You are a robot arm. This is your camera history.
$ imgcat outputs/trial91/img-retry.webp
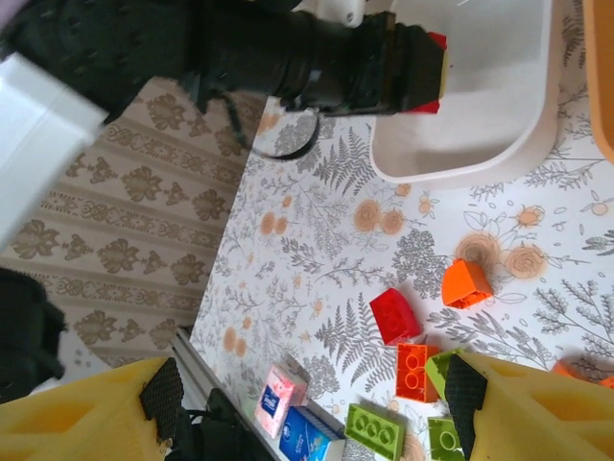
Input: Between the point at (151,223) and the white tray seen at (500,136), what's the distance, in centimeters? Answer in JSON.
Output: {"estimate_cm": 61.4}
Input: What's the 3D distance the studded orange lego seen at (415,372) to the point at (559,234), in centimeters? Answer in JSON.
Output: {"estimate_cm": 16.5}
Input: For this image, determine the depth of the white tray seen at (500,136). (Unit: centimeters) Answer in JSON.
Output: {"estimate_cm": 34.4}
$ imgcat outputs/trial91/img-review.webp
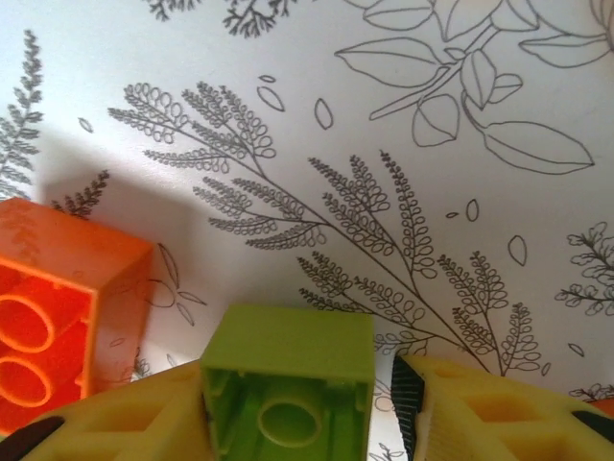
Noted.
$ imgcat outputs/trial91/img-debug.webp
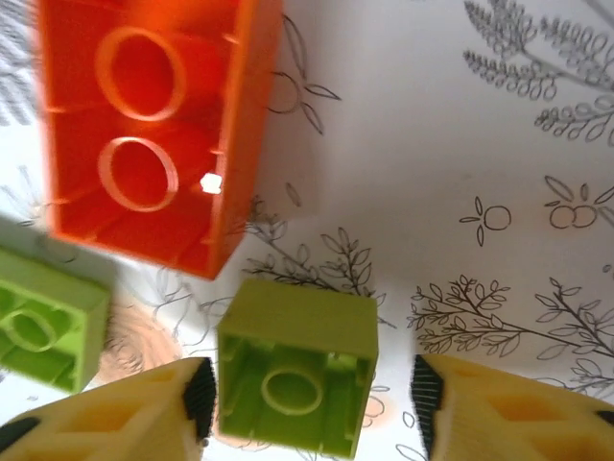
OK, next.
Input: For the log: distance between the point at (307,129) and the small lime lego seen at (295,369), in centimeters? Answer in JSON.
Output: {"estimate_cm": 4.9}
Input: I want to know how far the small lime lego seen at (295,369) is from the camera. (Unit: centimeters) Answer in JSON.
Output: {"estimate_cm": 7.6}
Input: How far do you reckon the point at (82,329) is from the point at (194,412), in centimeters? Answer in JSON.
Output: {"estimate_cm": 3.9}
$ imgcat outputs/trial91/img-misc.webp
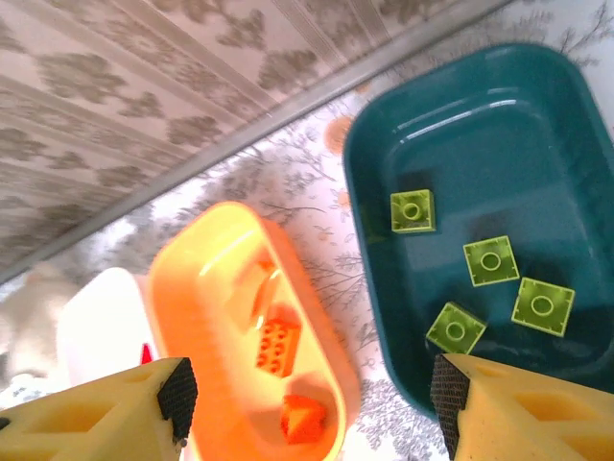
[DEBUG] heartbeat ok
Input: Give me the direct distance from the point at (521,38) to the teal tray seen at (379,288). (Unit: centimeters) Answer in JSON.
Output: {"estimate_cm": 24.1}
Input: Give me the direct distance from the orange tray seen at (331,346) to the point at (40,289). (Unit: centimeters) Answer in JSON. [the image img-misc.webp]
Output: {"estimate_cm": 42.3}
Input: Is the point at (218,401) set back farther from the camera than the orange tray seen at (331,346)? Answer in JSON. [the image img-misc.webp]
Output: {"estimate": true}
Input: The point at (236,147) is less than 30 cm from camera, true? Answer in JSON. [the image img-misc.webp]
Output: {"estimate": false}
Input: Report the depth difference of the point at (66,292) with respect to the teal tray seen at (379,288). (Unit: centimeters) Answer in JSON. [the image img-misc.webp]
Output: {"estimate_cm": 22.6}
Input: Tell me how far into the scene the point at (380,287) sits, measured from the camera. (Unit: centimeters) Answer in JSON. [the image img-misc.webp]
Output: {"estimate_cm": 28.1}
